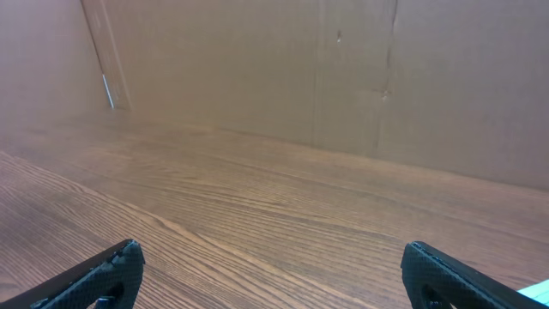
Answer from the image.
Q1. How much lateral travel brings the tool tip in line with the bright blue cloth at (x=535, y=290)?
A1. 0.283 m to the right

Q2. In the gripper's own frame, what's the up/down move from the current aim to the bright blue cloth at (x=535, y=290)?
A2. 0.187 m down

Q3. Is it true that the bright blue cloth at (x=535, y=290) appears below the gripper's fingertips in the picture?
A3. yes

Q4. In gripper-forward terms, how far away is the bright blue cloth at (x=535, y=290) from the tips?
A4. ~0.141 m

